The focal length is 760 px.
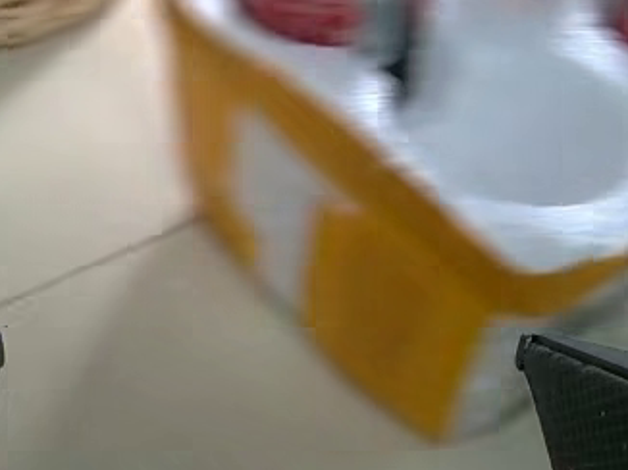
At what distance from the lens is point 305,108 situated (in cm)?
21.2

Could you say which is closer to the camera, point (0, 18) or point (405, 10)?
point (405, 10)

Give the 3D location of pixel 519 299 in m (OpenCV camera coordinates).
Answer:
(0.046, 0.015, 0.182)

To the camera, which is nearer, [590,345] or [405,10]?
[590,345]

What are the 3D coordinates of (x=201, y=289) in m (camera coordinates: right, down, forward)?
(-0.043, 0.021, 0.286)

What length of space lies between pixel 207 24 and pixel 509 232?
114 millimetres

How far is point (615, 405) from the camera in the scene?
3.33 inches

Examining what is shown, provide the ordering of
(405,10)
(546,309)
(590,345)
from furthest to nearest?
(405,10) → (546,309) → (590,345)

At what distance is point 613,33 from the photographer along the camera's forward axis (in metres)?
0.257

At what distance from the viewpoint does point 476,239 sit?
180 mm

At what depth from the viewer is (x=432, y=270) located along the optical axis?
19.4cm

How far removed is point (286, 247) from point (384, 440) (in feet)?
0.228

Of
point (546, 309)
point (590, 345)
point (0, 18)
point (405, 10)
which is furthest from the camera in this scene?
point (0, 18)

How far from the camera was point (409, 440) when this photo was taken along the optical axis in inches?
9.66

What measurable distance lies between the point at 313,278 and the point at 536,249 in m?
0.079

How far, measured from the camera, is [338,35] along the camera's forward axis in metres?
0.240

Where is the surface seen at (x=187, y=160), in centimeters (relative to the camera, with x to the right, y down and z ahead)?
(-4.9, -2.8, 29.1)

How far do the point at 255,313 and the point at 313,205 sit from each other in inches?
2.78

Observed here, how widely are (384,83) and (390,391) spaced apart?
9.4 centimetres

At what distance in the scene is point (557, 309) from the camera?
0.615ft

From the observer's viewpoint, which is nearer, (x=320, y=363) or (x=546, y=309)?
(x=546, y=309)

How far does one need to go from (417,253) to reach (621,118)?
76 mm

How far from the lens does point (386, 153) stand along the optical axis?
0.637 feet
